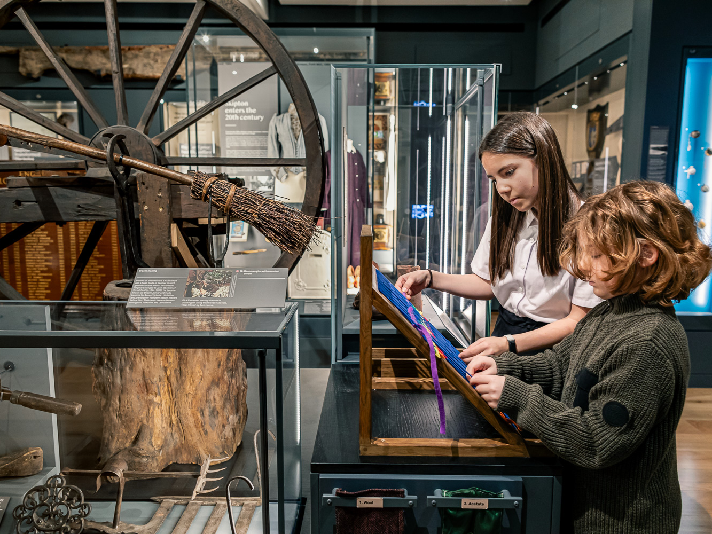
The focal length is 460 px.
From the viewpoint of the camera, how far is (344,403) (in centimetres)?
127

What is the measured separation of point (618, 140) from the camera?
3068 mm

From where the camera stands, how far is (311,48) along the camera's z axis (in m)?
3.60

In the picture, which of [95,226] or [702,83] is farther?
[702,83]

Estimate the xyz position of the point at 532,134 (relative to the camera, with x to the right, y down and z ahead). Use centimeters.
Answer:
(48, -36, 124)

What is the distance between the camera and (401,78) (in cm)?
198

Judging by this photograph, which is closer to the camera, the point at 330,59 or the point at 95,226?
the point at 95,226

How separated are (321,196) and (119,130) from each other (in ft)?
2.31

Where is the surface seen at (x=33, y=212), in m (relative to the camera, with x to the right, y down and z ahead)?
(-1.16, -0.20, 1.68)

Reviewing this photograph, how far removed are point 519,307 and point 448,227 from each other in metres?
0.76

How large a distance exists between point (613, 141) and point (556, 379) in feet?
8.86

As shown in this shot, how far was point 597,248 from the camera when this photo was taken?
88 cm

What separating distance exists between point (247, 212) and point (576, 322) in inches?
38.9

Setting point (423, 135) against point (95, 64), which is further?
point (95, 64)

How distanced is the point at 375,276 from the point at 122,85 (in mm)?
1303

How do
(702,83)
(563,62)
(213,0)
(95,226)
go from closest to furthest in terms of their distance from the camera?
1. (213,0)
2. (95,226)
3. (702,83)
4. (563,62)

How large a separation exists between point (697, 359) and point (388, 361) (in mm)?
2827

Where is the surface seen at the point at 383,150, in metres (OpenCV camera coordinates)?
(0.13, -0.53, 2.08)

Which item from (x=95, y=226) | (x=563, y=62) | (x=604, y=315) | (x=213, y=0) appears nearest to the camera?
(x=604, y=315)

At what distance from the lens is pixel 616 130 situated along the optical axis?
3.09 meters

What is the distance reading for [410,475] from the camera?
943 millimetres

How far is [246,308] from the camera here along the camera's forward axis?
3.84 ft

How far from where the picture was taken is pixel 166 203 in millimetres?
1518
